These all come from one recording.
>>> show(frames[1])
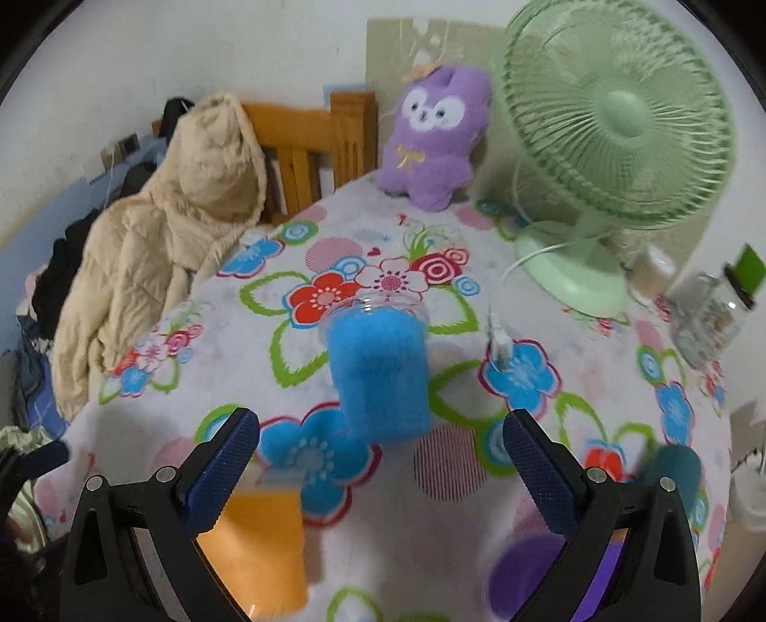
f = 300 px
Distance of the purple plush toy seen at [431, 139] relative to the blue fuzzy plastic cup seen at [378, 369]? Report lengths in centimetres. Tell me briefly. 30.9 centimetres
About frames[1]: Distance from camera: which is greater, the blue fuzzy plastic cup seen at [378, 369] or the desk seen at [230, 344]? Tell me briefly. It's the desk.
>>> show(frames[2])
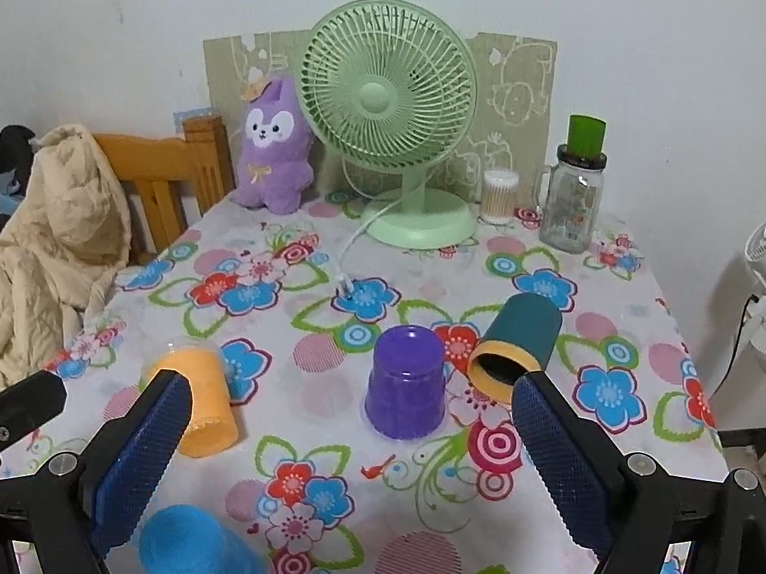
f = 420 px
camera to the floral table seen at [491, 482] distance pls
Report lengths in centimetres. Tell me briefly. Approximately 27.8 centimetres.
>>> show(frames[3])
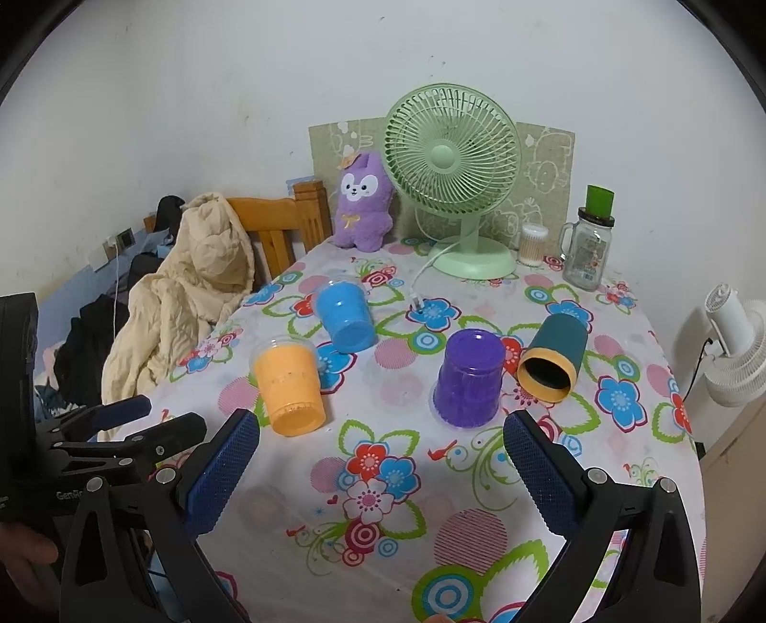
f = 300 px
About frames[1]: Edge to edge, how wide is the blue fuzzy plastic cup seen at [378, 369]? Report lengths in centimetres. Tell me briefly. My estimate is 5.8 centimetres.
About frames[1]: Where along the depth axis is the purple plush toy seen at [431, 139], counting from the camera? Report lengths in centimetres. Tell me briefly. Roughly 31.4 centimetres from the viewpoint.
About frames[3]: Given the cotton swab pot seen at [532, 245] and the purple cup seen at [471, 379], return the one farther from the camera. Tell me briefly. The cotton swab pot.
